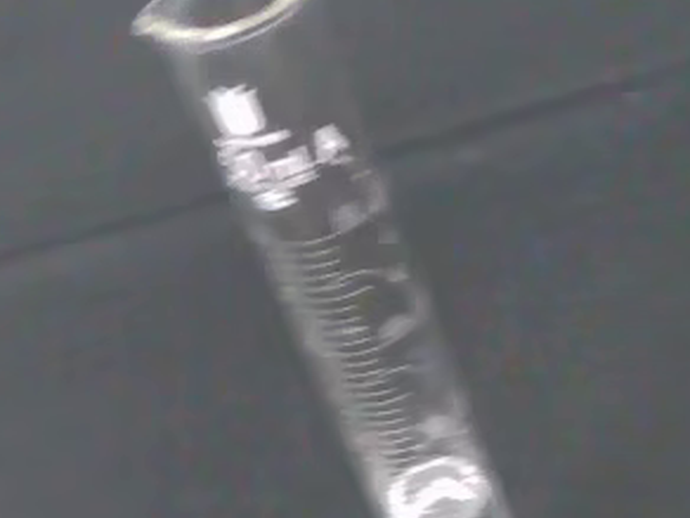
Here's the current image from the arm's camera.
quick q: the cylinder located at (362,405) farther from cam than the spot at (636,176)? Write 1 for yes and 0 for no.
0
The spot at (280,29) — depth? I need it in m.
0.231
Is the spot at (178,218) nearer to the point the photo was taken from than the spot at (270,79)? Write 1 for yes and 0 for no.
0
